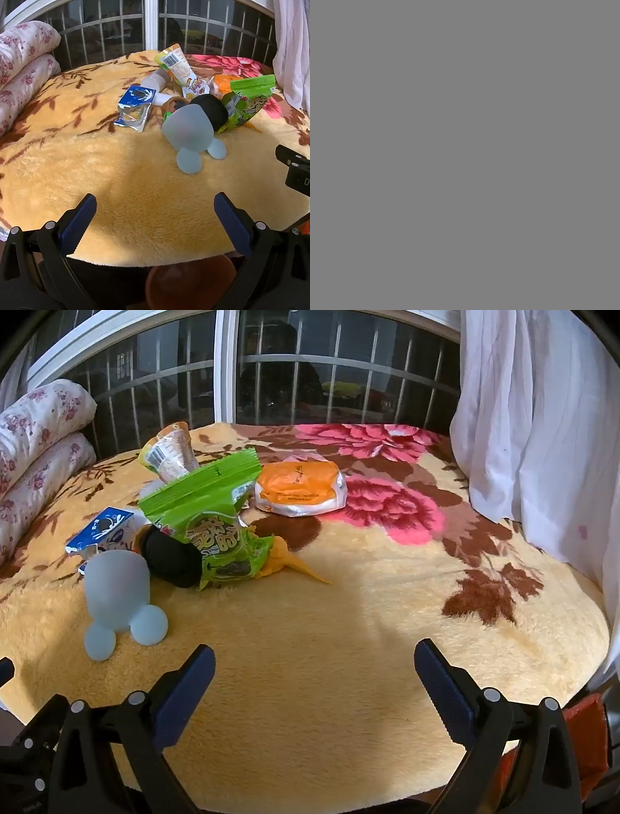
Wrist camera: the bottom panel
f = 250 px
Input: The surface at column 298, row 701 is how far from the camera? A rough figure will do.
Output: About 134mm
Input: At what distance from the camera does the surface at column 503, row 603 appear? A rough figure will do.
Output: About 199mm
Input: Depth check: which is nearer the camera, the surface at column 272, row 593 or the surface at column 134, row 420?
Output: The surface at column 272, row 593
Input: Would you say the surface at column 197, row 405 or the surface at column 482, row 588 is farther from the camera?
Output: The surface at column 197, row 405
Input: What's the distance between the surface at column 134, row 420 and the surface at column 482, row 588? A rough figure will do.
Output: About 1021mm
Input: From this vantage point, how far off is the surface at column 448, row 582? A rough figure will do.
Output: About 224mm
